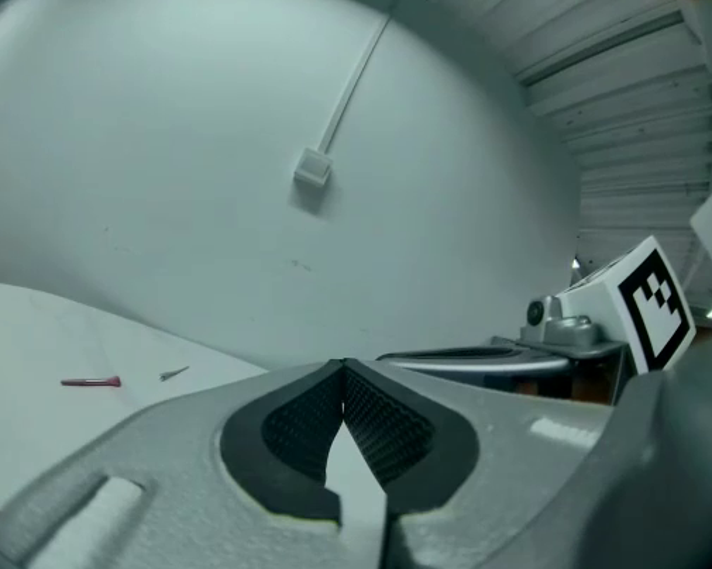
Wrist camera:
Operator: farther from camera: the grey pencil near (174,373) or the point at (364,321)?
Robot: The point at (364,321) is more distant.
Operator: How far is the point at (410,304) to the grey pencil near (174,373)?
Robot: Just about 725 millimetres.
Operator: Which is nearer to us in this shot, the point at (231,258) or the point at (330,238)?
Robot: That would be the point at (231,258).
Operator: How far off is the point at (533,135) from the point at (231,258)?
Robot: It comes to 1762 millimetres.
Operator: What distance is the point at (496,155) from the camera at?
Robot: Somewhere near 815 millimetres.
